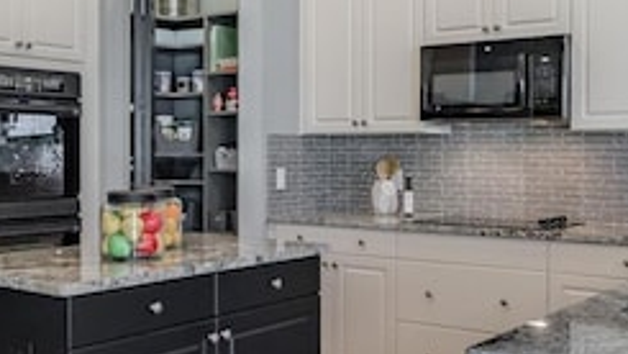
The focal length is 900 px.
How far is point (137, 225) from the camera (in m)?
2.873
